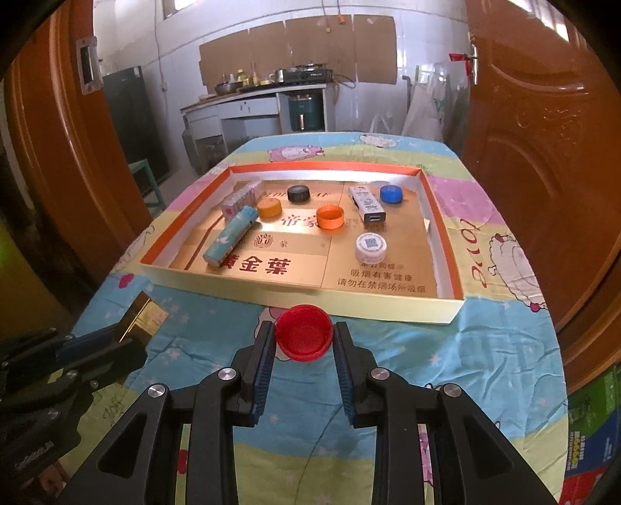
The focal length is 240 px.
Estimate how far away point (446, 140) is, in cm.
118.0
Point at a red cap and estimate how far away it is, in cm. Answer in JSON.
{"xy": [304, 337], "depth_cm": 12.3}
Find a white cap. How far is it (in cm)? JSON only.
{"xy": [372, 247], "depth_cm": 21.0}
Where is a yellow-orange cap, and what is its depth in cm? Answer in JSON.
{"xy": [270, 207], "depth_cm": 27.3}
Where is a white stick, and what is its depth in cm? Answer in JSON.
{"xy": [367, 205], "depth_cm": 25.4}
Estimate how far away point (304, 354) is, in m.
0.12
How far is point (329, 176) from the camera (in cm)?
33.2
